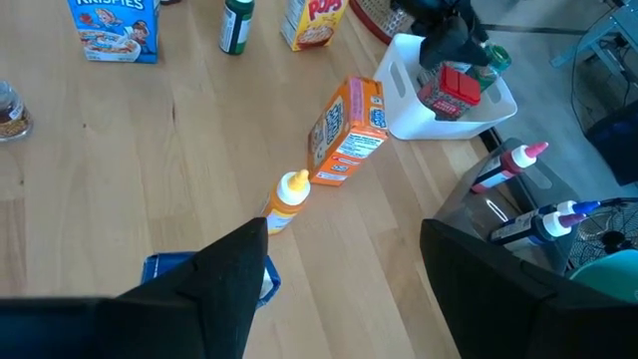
Can you tell which is nearer the fingertips, the orange squeeze bottle near <287, 197> or the orange cereal box near <347, 132>?

The orange squeeze bottle

